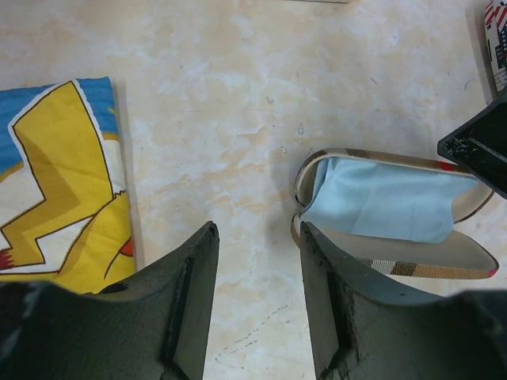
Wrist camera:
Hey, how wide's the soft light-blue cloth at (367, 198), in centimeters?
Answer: The physical width of the soft light-blue cloth at (367, 198) comes out to 5.8 centimeters.
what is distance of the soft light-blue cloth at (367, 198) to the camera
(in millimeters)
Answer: From where the picture was taken, the soft light-blue cloth at (367, 198) is about 237 millimeters away.
